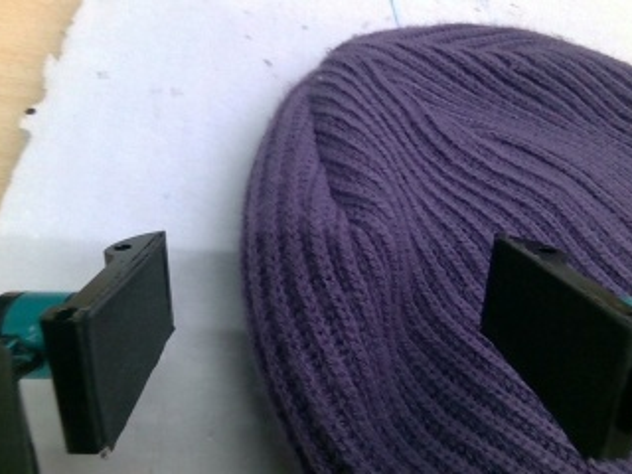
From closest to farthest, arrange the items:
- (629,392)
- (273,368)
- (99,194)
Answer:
(629,392), (273,368), (99,194)

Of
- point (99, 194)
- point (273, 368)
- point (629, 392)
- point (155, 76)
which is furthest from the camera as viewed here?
point (155, 76)

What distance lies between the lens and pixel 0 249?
109mm

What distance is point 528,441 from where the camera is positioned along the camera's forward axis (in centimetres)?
9.3

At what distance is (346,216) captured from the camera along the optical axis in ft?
0.354

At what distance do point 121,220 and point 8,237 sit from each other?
30mm

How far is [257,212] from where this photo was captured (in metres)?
0.105

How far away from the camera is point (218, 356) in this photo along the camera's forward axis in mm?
107

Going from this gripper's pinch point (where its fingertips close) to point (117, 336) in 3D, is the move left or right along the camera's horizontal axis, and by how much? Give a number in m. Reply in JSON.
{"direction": "left", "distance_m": 0.035}

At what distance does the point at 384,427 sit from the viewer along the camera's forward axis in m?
0.089

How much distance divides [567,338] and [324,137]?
7.9 cm

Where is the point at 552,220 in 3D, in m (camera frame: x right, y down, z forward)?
(0.073, -0.005, 0.138)

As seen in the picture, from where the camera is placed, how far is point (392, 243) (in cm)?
10.6

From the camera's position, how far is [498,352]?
0.324 feet

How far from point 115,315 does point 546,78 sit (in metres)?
0.177

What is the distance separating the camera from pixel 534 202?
140 millimetres

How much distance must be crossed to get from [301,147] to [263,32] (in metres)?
0.087

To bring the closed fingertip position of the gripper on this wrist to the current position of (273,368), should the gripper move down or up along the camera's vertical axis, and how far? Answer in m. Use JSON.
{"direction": "down", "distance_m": 0.020}

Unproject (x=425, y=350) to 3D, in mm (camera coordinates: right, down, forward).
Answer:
(25, 26, 100)

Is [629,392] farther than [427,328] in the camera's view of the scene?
No

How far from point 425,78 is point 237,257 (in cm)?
9.9

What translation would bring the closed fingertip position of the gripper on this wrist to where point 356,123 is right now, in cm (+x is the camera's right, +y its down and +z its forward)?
(1.0, -4.2, 1.8)

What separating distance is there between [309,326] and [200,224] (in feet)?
0.177

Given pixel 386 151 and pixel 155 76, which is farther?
pixel 155 76

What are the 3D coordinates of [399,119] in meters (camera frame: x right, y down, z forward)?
(0.028, -0.039, 0.144)

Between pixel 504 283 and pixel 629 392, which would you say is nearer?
pixel 629 392

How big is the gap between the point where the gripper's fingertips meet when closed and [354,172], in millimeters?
26
